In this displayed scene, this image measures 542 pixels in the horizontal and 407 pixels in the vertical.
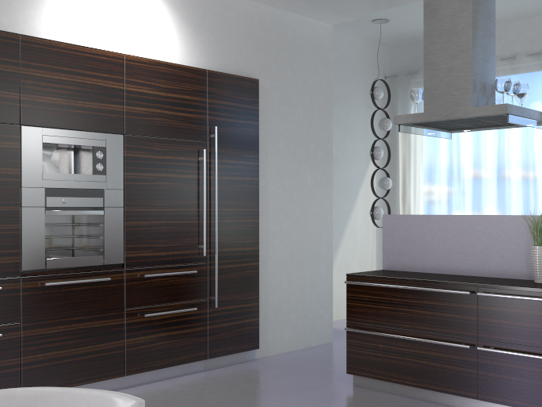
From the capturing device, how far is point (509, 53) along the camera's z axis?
26.5ft

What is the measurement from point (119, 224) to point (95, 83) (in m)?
1.03

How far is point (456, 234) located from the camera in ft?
17.0

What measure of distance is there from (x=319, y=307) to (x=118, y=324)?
235 centimetres

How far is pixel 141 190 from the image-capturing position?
538 centimetres

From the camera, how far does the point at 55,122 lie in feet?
16.0

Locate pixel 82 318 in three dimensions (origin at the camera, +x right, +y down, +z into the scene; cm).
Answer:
(-133, 81, 501)

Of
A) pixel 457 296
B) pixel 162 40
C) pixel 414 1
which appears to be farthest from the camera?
pixel 414 1

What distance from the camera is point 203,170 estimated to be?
581cm

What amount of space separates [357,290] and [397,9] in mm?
3669

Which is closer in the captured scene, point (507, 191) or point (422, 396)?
point (422, 396)

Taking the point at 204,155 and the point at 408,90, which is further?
the point at 408,90

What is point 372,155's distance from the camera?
7915 mm

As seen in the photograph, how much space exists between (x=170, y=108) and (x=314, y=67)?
1.90 metres

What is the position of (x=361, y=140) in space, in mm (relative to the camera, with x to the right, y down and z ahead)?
(1147, -800, 8851)

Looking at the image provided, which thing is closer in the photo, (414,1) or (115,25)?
(115,25)

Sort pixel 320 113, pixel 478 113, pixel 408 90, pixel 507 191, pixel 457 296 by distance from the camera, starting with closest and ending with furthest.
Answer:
pixel 457 296
pixel 478 113
pixel 320 113
pixel 507 191
pixel 408 90

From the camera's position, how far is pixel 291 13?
668 centimetres

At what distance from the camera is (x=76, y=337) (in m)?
4.98

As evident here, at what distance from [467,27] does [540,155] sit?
307 centimetres

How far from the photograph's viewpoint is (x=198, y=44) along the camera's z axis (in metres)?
5.86

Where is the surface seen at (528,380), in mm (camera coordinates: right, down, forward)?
(1605, 1100, 4299)

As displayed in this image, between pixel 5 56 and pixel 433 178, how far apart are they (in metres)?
5.57
